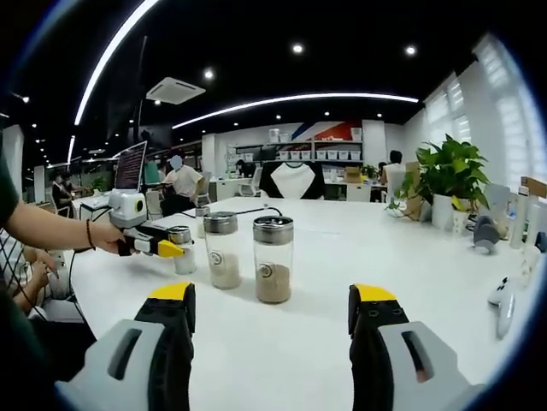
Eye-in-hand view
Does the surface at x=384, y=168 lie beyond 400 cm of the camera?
Nope.
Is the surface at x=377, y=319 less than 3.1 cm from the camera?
Nope.
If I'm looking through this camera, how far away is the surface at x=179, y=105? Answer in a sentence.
In this image, the depth of the surface at x=179, y=105 is roughly 360.6 cm.
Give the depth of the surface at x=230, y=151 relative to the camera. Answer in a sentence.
Along the camera's viewing axis, the surface at x=230, y=151 is 557.5 cm out.
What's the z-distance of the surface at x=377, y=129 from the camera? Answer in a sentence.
The surface at x=377, y=129 lies at roughly 413.3 cm from the camera.
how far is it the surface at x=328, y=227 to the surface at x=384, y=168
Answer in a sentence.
Between the surface at x=328, y=227 and the surface at x=384, y=168, the distance is 232.1 cm.
